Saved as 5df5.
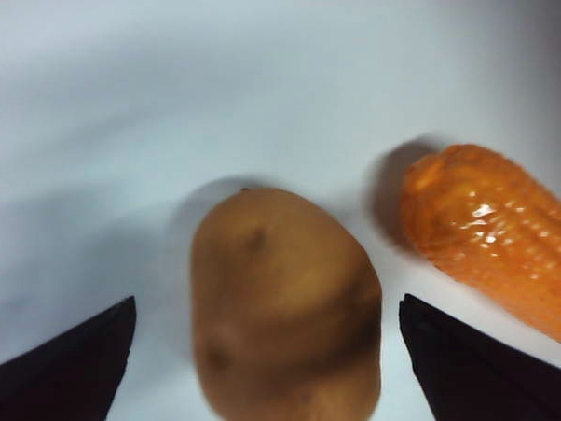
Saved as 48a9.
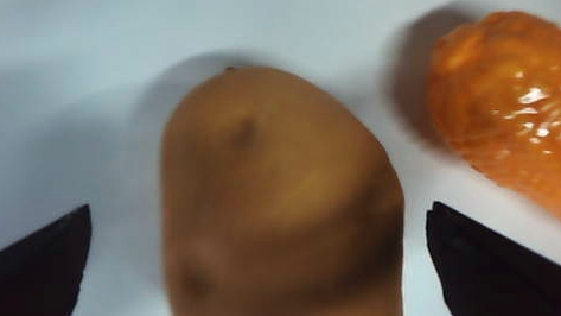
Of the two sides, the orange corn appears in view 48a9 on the right.
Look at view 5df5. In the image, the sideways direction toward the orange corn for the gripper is right.
